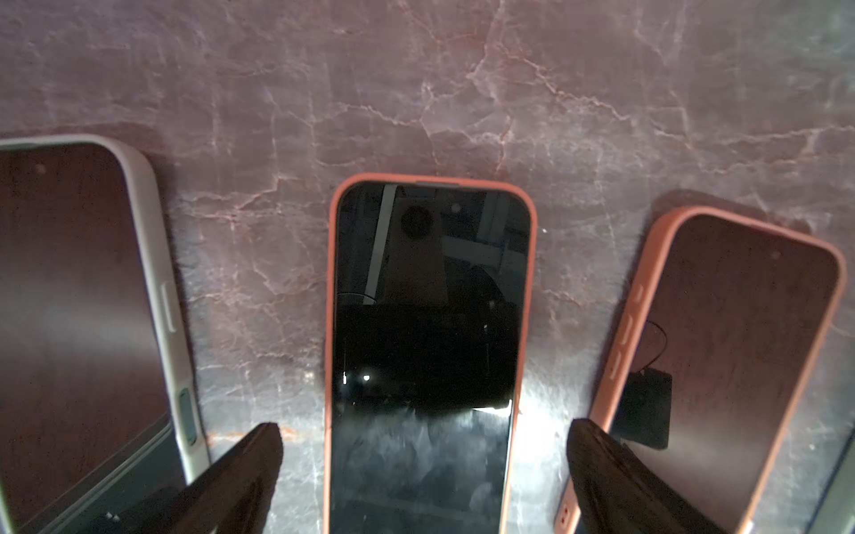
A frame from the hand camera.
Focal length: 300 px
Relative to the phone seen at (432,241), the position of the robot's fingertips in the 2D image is lower.
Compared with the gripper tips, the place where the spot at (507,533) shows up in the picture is lower.
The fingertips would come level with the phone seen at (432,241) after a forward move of 0.04 m.
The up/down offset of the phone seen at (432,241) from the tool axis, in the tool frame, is 0.04 m up.
